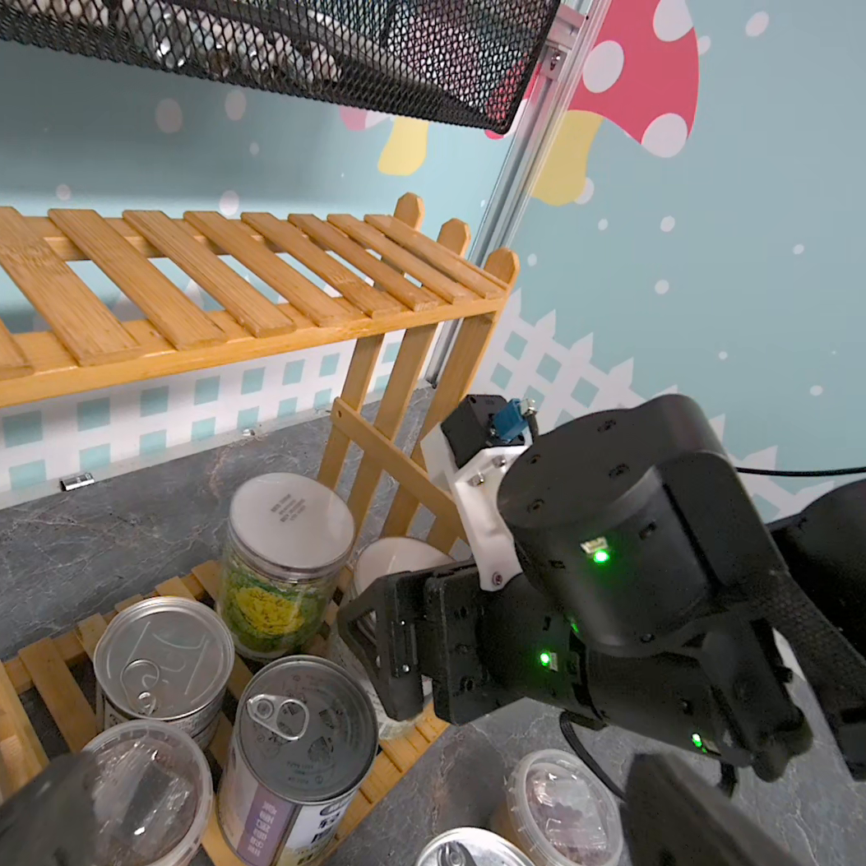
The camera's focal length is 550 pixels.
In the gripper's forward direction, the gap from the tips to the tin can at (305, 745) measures 5.0 inches.
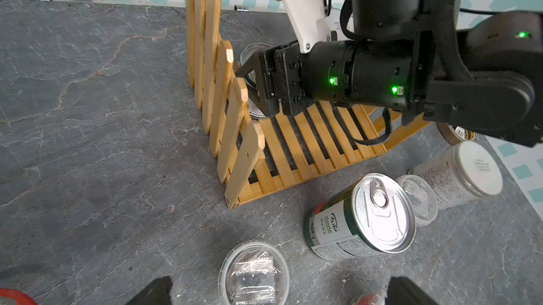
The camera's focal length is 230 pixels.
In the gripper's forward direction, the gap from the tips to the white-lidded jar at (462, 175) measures 8.8 inches.
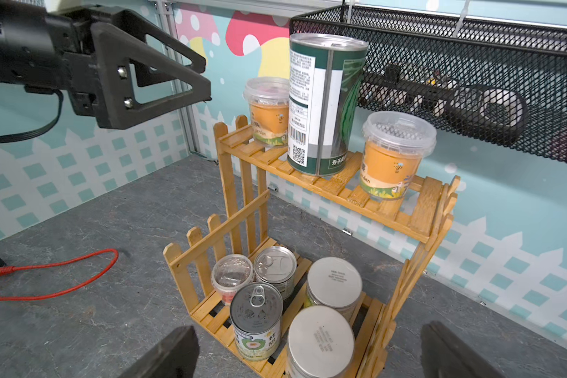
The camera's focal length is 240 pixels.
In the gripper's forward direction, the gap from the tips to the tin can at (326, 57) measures 7.0 inches.
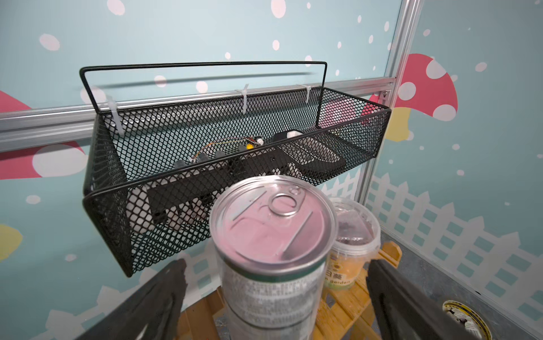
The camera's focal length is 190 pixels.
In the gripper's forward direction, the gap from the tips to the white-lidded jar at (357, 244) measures 2.1 inches.
